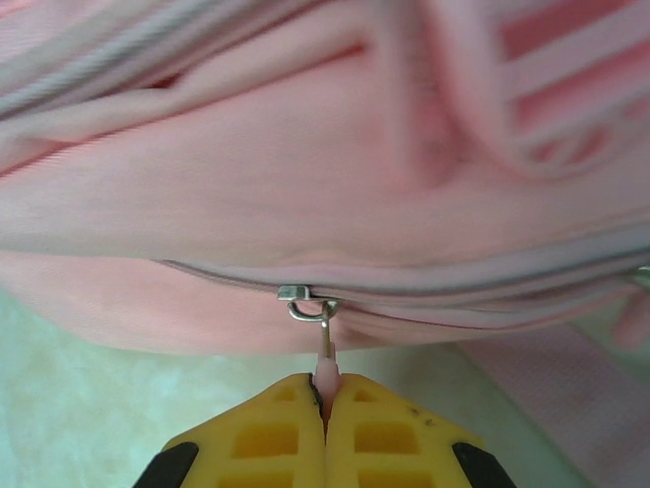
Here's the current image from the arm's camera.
<question>In this picture, how far from the camera is the spot at pixel (418, 339) in centimetres? Return JSON.</question>
<answer>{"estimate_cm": 11.6}</answer>
<question>Relative to the camera, is the spot at pixel (297, 415) farther off than the spot at pixel (181, 430)? Return JSON.</question>
<answer>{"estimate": false}</answer>
<question>More than 20 cm between the camera and the spot at pixel (590, 395)? Return JSON.</question>
<answer>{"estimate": false}</answer>
<question>The spot at pixel (396, 462) is how far from the spot at pixel (297, 415) in centimetres? Return JSON.</question>
<answer>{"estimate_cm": 2.1}</answer>
<question>Say which is nearer to the lens: the spot at pixel (138, 449) or the spot at pixel (299, 407). Return JSON.</question>
<answer>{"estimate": "spot at pixel (299, 407)"}</answer>
